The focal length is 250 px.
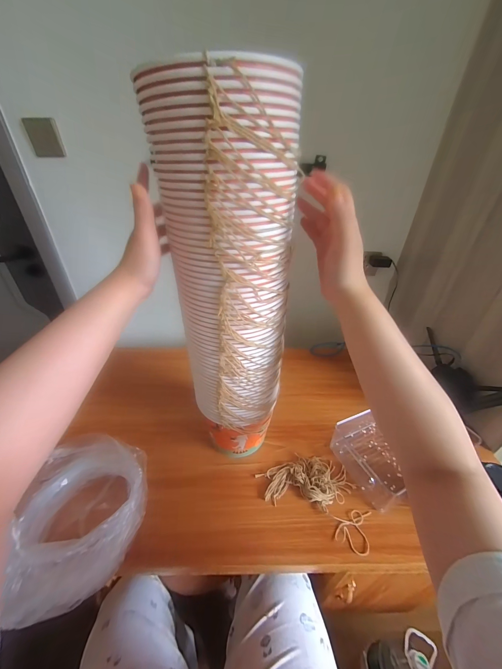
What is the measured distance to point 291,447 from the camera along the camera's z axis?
1.831 feet

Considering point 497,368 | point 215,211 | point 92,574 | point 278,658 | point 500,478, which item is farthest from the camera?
point 497,368

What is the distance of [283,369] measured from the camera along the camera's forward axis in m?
0.750

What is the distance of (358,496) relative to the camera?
47.6cm

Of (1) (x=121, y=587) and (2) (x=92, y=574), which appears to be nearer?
(2) (x=92, y=574)

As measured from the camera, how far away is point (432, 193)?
730mm

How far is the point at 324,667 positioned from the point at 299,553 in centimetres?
22.1

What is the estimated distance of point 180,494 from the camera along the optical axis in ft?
1.688

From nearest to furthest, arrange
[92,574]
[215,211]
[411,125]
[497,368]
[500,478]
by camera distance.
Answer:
[215,211] → [92,574] → [500,478] → [497,368] → [411,125]

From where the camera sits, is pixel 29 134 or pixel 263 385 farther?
pixel 29 134

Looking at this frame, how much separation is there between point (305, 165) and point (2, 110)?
82.7cm

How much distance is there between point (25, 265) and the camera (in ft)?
2.981

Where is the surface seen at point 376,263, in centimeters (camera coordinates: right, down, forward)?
(43.5, -24.5, 87.0)

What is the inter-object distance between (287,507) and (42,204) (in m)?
1.069

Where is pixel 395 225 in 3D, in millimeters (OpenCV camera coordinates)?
(478, -358, 828)

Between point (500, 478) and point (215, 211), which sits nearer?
point (215, 211)

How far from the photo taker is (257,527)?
0.461 meters

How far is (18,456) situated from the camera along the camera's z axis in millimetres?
226

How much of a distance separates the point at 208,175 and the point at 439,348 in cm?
75.8

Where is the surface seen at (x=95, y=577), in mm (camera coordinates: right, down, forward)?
(-218, 339, 351)

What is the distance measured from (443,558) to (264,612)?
16.69 inches

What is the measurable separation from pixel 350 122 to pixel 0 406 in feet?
2.948

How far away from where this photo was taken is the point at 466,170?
2.077ft
